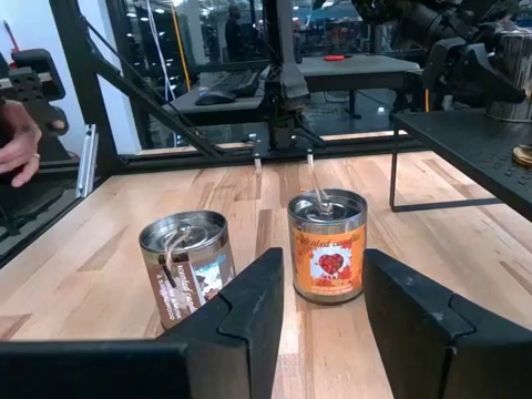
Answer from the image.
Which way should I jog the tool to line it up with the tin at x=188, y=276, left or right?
left
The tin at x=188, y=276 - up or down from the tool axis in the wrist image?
down
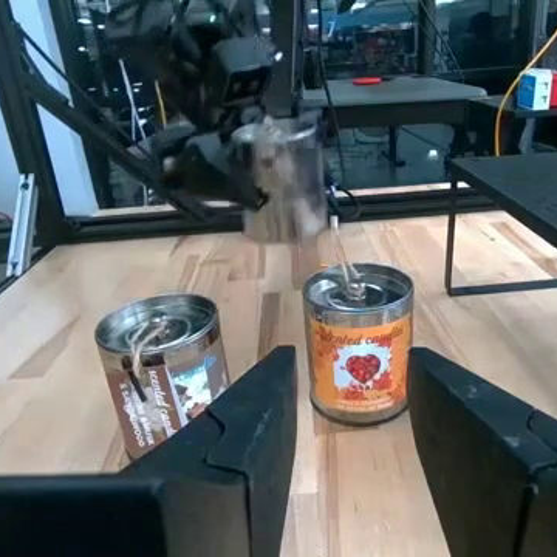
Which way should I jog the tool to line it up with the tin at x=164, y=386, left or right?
left
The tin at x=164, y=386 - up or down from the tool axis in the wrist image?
down
